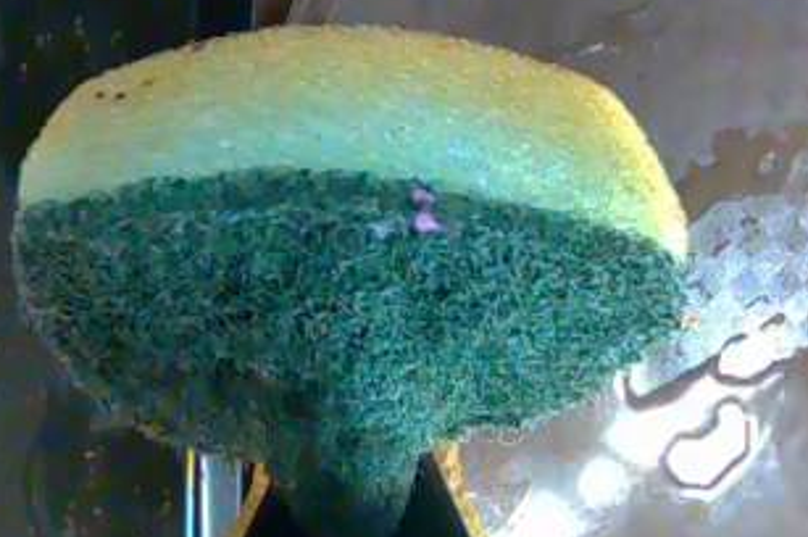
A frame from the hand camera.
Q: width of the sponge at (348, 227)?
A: 2.1 in
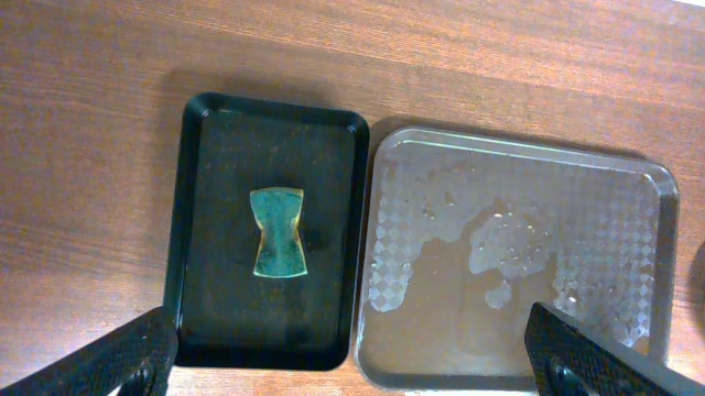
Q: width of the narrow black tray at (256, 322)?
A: 7.6 in
